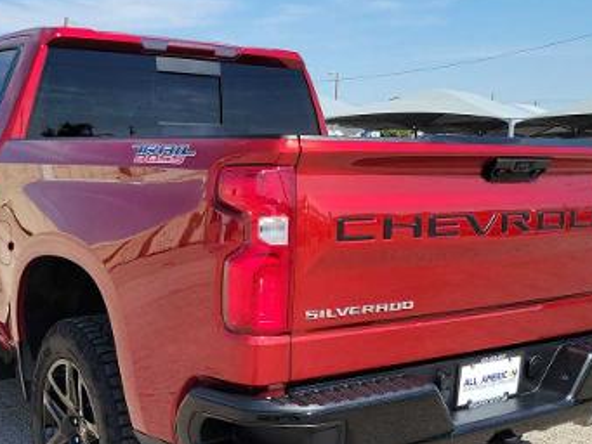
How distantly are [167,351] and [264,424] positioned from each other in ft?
1.39

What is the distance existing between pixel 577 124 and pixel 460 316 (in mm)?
42956

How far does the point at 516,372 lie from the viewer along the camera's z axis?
2849 mm

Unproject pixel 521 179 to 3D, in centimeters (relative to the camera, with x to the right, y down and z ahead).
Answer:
(76, -14, 277)

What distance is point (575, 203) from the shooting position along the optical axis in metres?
2.96

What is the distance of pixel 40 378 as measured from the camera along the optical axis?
10.3 ft

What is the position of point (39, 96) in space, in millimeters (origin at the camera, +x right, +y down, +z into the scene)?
(-1141, -557, 3633)

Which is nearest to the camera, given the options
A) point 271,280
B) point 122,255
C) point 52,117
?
point 271,280

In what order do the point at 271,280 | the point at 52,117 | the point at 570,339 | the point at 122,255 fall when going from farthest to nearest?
the point at 52,117 > the point at 570,339 > the point at 122,255 > the point at 271,280

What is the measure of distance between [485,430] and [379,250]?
2.42 ft

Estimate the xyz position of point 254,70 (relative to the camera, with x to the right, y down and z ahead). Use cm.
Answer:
(-22, -79, 429)

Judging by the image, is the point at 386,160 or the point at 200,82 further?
the point at 200,82

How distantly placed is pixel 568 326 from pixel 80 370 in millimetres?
1791

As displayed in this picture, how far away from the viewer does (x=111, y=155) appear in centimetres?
273

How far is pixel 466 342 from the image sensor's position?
268 centimetres

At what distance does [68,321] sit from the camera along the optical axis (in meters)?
2.97

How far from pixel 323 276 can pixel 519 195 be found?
2.82ft

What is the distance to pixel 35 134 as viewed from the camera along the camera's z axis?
3.59 metres

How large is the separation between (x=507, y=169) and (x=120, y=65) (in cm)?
198

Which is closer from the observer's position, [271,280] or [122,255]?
[271,280]

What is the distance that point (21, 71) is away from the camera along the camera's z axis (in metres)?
3.65

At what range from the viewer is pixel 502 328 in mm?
2788

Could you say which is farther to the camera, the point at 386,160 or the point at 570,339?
the point at 570,339
